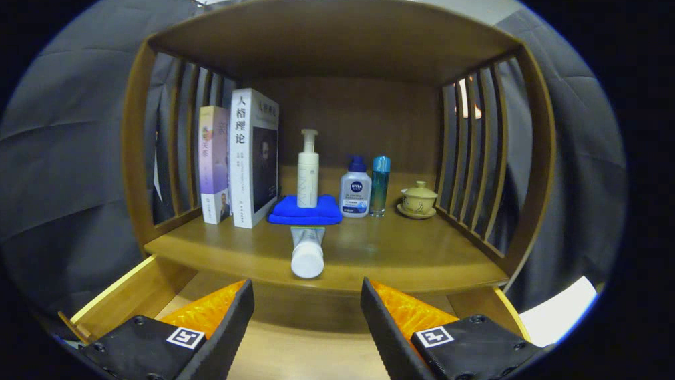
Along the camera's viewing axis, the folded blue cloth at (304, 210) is 39.6 cm out.
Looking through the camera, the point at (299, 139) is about 53.0 cm away.
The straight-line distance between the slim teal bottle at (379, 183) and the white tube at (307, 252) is 27.0 cm.
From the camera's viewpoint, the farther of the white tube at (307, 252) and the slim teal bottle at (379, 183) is the slim teal bottle.
